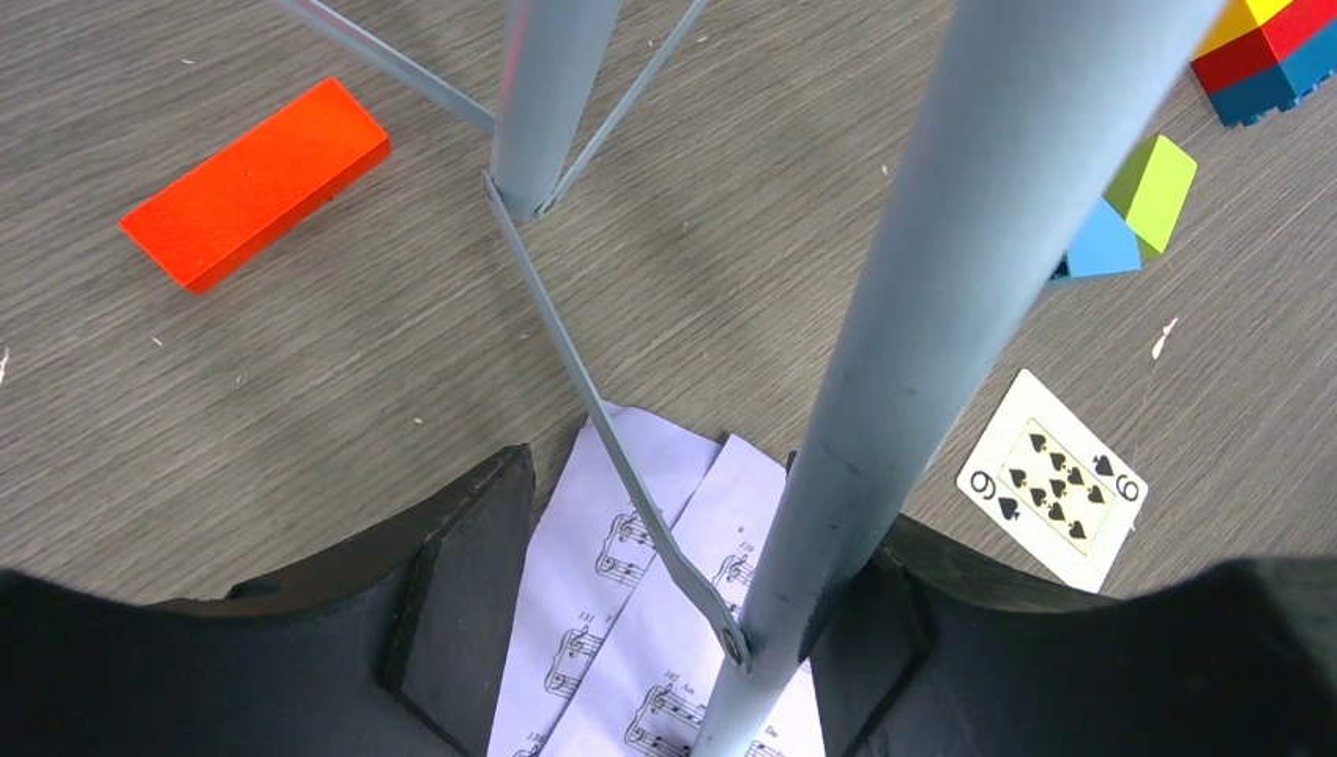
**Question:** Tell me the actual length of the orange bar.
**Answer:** It's about 7.4 cm long.

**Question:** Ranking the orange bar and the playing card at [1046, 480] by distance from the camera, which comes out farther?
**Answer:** It's the playing card.

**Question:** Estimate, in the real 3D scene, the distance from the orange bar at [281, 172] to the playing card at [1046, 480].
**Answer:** I get 31.4 cm.

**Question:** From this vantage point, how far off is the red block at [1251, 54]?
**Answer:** 32.1 cm.

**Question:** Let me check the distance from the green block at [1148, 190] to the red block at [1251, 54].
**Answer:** Straight line: 10.3 cm.

